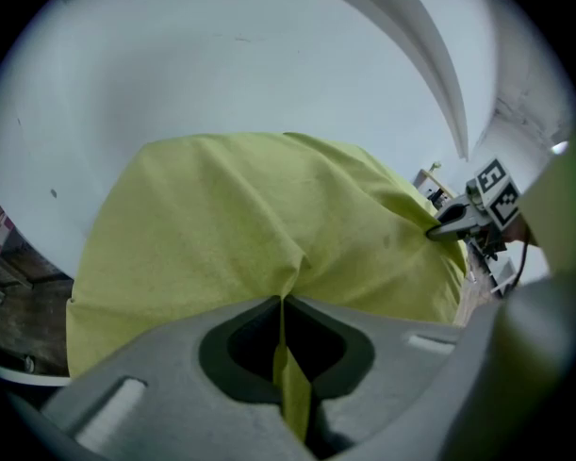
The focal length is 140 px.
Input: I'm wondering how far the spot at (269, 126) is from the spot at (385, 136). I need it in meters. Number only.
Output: 0.733
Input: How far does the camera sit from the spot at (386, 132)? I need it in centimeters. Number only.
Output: 66.1
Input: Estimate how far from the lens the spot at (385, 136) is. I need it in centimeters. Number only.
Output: 68.2
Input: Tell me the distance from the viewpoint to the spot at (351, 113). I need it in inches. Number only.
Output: 20.0
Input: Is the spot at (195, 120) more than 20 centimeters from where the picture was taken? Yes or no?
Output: Yes
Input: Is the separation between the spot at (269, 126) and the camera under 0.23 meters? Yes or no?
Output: No
